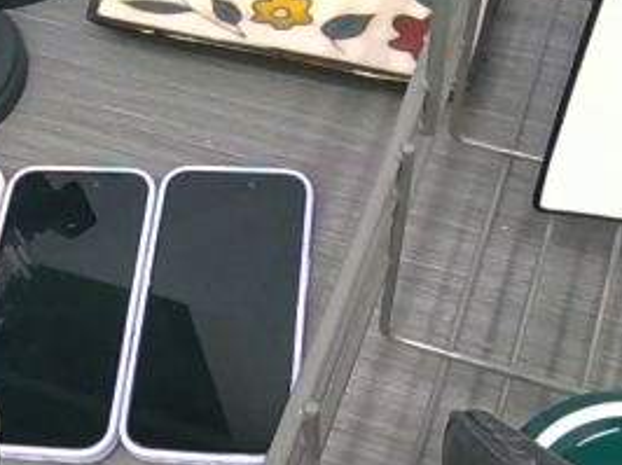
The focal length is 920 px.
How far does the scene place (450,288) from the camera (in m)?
0.431

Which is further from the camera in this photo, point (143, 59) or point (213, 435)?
point (143, 59)

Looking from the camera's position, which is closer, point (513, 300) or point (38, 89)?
point (513, 300)

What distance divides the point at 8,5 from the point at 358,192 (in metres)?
0.236

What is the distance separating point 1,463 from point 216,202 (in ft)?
0.518

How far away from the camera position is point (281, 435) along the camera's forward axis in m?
0.232

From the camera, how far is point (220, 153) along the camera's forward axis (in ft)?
1.550

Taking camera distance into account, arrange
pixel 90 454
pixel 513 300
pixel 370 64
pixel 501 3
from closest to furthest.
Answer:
pixel 90 454 < pixel 513 300 < pixel 370 64 < pixel 501 3

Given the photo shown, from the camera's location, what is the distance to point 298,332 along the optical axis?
40.6 cm

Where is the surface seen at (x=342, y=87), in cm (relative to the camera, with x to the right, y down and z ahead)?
(1.6, -7.5, 49.5)

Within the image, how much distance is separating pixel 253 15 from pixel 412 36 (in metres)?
0.086

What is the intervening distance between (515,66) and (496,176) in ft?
0.237

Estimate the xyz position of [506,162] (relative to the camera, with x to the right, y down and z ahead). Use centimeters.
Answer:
(9.5, -3.3, 46.4)

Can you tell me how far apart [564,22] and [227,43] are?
0.600 ft

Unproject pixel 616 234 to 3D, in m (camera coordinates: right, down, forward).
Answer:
(0.142, 0.002, 0.442)

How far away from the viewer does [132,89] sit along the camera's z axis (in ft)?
1.623

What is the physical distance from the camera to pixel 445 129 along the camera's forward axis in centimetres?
48.0

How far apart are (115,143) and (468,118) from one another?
0.182 metres

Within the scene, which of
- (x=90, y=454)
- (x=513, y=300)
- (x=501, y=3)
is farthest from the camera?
(x=501, y=3)

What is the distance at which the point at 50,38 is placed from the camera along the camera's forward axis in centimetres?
51.5

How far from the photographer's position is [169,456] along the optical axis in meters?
0.375

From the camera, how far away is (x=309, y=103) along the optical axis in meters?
0.489
